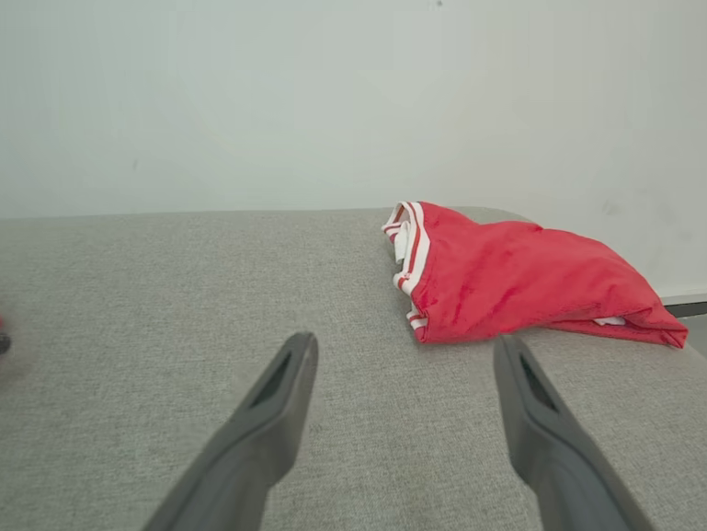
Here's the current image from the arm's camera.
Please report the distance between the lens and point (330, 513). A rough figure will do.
roughly 19 cm
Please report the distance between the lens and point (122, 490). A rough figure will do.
roughly 19 cm
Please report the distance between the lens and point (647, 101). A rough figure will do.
roughly 66 cm
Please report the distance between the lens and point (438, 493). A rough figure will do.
roughly 20 cm
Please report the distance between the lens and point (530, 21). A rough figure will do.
roughly 59 cm
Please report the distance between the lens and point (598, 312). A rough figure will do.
roughly 29 cm
